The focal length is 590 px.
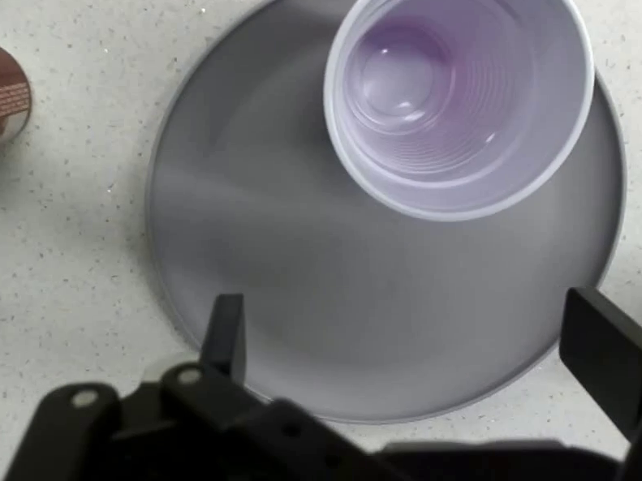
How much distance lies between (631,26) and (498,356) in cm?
20.0

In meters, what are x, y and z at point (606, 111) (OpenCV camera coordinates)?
(0.151, -0.068, 0.323)

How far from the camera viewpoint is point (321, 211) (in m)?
0.34

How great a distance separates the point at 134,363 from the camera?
0.37 meters

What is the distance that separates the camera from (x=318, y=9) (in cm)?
30.3

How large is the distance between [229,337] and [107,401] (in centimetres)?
3.3

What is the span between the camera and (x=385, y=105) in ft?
1.06

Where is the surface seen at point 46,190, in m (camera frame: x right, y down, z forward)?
(-0.156, -0.029, 0.331)

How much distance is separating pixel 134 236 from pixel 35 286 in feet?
0.23

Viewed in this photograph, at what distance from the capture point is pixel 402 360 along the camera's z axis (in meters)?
0.38

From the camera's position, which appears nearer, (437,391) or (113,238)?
(113,238)

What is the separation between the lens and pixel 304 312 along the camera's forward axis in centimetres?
36.2

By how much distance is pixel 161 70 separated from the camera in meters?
0.31

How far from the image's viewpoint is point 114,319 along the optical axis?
359 mm

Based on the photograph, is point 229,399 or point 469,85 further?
point 469,85

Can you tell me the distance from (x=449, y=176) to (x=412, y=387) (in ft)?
0.58

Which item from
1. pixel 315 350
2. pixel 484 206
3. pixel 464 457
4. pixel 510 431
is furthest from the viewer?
pixel 510 431

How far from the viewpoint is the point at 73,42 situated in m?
0.31

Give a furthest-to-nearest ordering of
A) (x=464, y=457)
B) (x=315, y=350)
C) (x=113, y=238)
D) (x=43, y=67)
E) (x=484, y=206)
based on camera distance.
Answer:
(x=315, y=350)
(x=113, y=238)
(x=43, y=67)
(x=484, y=206)
(x=464, y=457)

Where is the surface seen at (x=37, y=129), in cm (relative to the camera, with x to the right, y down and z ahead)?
(-15.6, -6.1, 31.9)

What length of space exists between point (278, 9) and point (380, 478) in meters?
0.27

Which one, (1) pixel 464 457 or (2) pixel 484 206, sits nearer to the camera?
(1) pixel 464 457

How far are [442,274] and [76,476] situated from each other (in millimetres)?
296
